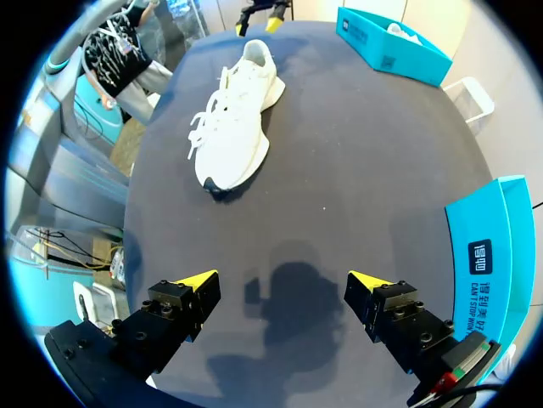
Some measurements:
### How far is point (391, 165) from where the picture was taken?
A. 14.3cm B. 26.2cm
B

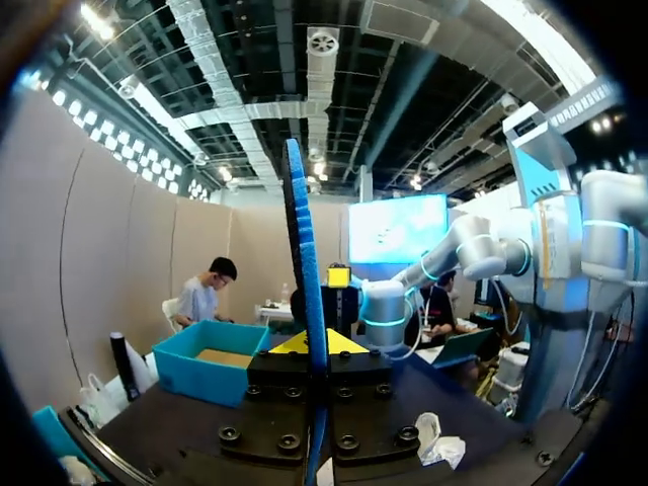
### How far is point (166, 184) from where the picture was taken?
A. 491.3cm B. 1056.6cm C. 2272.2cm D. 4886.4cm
A

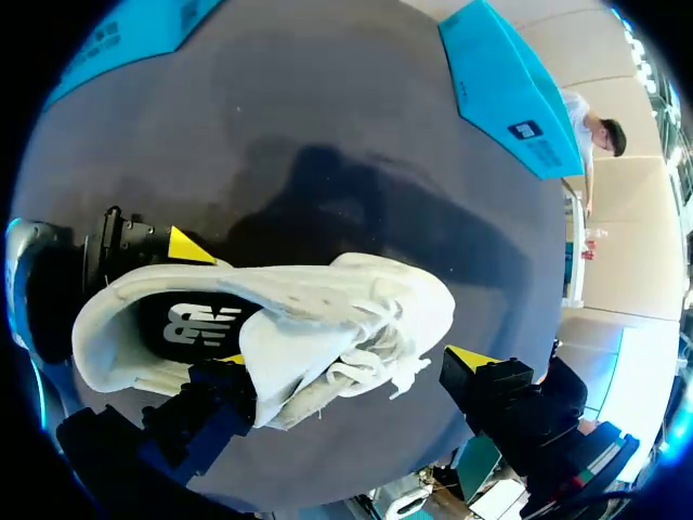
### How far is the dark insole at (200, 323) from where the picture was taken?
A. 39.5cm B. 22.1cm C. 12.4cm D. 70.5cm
C

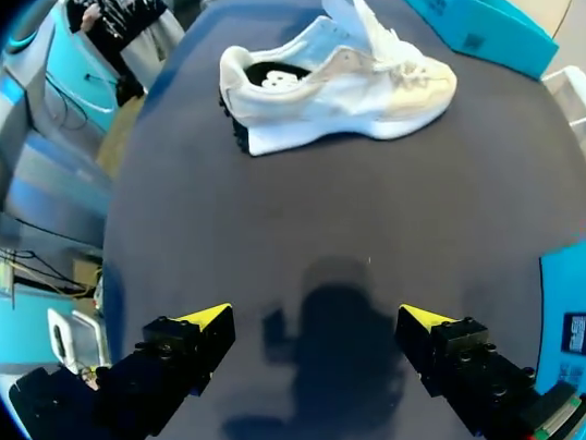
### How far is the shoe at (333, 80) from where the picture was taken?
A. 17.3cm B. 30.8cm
A

